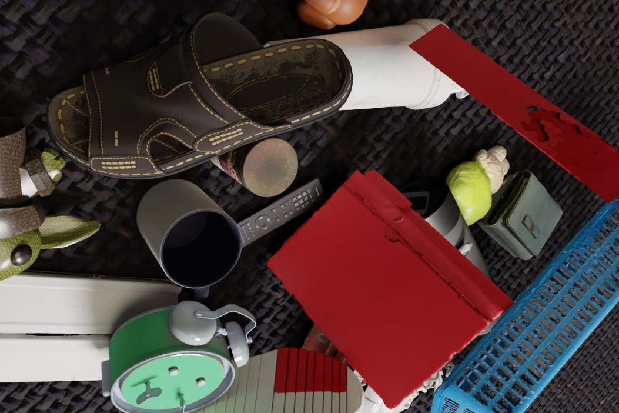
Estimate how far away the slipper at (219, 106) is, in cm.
45.2
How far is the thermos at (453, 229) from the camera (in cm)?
72.1
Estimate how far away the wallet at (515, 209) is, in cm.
78.5
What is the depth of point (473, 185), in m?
0.70
